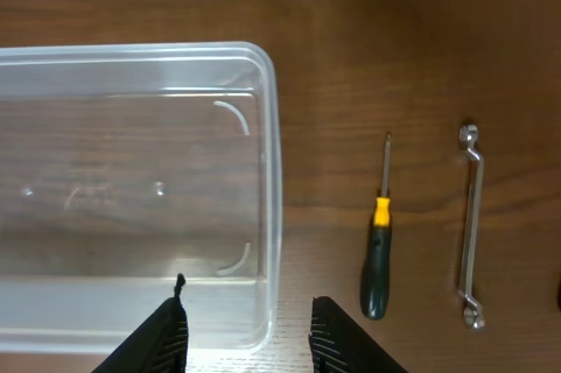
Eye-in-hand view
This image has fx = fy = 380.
> Should the end effector go left or right so it's aligned with the metal wrench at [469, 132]?
right
> If we only count the gripper's forward direction, how far is the black-and-yellow screwdriver from the fingertips?
Approx. 6.9 inches.
> What lateral offset do the fingertips have to make up to be aligned with the black-and-yellow screwdriver?
From here, 4.0 inches to the right.
